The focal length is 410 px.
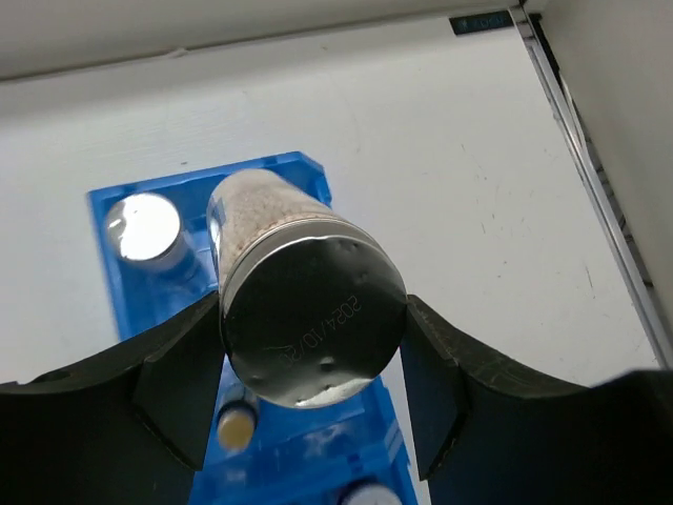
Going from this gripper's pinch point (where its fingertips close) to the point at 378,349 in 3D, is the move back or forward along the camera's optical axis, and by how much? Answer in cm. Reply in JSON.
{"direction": "back", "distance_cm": 1.8}

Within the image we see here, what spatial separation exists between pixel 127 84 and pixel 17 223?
21.0 cm

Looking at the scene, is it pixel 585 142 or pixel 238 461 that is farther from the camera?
pixel 585 142

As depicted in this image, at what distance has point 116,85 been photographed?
20.00 inches

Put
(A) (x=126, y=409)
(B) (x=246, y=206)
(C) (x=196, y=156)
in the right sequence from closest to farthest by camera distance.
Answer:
(A) (x=126, y=409)
(B) (x=246, y=206)
(C) (x=196, y=156)

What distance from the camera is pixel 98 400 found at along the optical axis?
0.216 feet

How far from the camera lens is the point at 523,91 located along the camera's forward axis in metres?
0.62

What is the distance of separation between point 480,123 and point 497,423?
2.002ft

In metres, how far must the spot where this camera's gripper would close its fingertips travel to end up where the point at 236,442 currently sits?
0.22

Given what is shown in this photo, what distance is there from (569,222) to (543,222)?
0.04 metres

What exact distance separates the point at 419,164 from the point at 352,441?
1.185 feet

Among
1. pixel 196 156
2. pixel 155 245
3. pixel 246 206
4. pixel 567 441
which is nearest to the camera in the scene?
pixel 567 441

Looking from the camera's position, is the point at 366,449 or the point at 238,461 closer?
the point at 366,449

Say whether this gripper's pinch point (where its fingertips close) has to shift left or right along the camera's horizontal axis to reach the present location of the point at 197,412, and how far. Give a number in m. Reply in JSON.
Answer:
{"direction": "left", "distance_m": 0.031}

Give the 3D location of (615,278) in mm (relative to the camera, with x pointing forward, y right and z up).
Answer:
(589, 414, -32)

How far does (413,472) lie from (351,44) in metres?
0.57

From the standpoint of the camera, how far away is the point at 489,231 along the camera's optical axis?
0.56 metres

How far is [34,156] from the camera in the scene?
18.66 inches

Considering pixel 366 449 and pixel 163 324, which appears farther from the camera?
pixel 366 449

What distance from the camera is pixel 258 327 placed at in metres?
0.12

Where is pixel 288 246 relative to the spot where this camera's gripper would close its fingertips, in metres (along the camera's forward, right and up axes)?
(-0.033, -0.006, 0.019)

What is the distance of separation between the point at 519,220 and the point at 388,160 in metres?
0.20

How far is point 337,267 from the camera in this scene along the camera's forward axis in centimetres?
12.1

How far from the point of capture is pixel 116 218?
1.097 feet

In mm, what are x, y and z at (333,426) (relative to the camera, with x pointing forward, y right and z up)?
(476, 6, -197)

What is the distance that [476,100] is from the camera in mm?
603

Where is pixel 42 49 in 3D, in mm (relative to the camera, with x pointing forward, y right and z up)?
(476, -333, 241)
